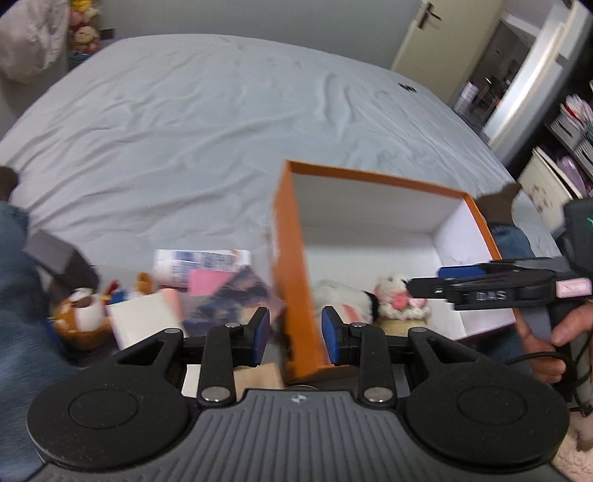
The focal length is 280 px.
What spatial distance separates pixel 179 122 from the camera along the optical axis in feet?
1.596

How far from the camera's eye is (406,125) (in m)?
0.796

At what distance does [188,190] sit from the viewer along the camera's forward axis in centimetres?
39.0

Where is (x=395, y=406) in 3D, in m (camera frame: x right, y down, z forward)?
(0.024, 0.039, 0.057)

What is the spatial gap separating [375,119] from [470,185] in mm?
345

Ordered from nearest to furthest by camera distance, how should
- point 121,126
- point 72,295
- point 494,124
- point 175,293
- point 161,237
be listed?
point 72,295, point 175,293, point 161,237, point 121,126, point 494,124

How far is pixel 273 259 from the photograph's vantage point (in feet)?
1.131

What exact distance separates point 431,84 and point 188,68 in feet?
8.006

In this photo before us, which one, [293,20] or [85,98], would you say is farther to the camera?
[293,20]

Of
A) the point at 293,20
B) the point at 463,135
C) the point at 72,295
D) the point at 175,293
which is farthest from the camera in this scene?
the point at 293,20

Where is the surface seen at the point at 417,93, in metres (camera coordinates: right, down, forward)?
(0.593, -0.764, 1.151)

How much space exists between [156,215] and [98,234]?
9.0cm

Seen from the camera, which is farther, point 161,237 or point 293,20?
point 293,20

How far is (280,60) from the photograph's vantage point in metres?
0.864

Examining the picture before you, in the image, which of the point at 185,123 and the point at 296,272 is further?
the point at 185,123

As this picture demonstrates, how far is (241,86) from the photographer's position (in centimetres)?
64.5

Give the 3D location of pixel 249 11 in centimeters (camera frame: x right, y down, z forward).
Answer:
(-35.7, -168.4, 143.0)

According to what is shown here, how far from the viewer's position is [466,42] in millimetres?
1727

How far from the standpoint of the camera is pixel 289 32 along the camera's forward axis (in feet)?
5.338

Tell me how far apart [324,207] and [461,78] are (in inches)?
114.19

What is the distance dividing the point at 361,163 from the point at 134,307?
0.503 m

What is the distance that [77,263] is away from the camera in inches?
8.45

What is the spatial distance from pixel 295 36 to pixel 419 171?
1779 mm
